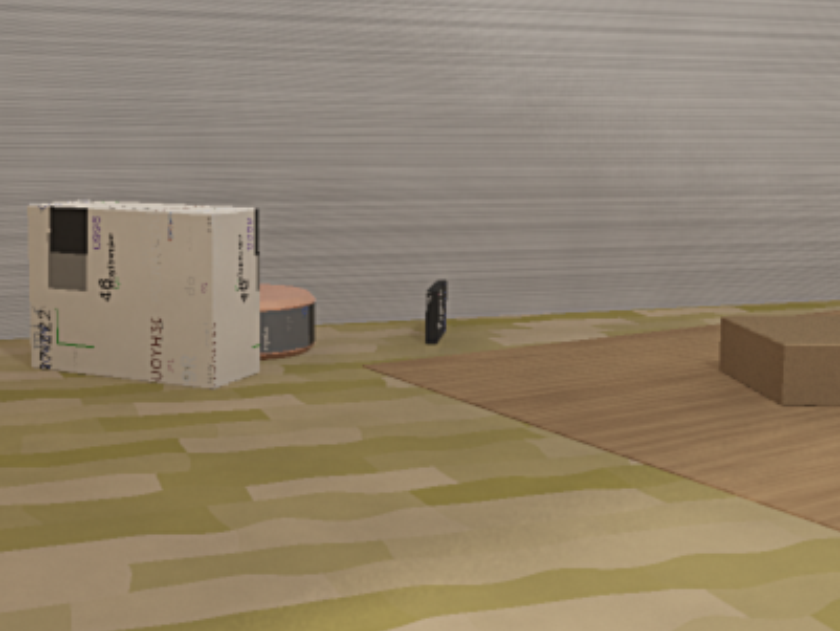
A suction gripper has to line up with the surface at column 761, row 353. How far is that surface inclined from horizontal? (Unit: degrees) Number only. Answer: 90
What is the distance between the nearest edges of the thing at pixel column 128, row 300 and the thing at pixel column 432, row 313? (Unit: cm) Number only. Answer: 13.2
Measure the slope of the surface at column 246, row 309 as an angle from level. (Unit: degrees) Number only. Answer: 90
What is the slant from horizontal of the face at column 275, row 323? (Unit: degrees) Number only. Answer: 90
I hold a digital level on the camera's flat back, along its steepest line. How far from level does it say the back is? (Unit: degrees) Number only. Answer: 81
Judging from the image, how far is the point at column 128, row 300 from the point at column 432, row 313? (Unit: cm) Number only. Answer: 20.2
